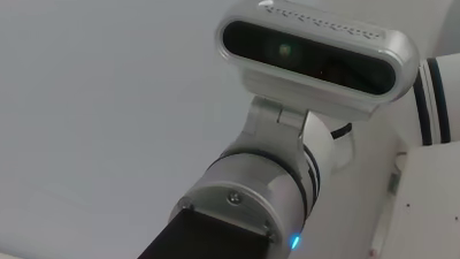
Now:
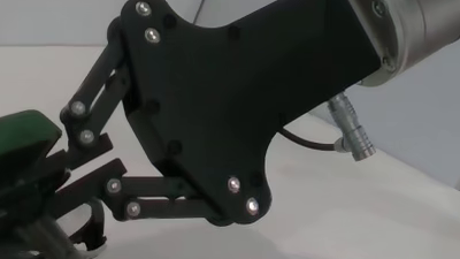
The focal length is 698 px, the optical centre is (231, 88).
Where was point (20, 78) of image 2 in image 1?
out of view
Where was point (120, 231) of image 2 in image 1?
out of view
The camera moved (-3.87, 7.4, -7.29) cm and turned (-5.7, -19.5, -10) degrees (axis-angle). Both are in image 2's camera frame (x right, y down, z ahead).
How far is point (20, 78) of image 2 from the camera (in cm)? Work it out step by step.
In image 1: out of view, so can't triangulate
Depth ~ 58.2 cm
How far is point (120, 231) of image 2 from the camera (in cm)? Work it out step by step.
In image 1: out of view, so can't triangulate
Depth ~ 40.5 cm
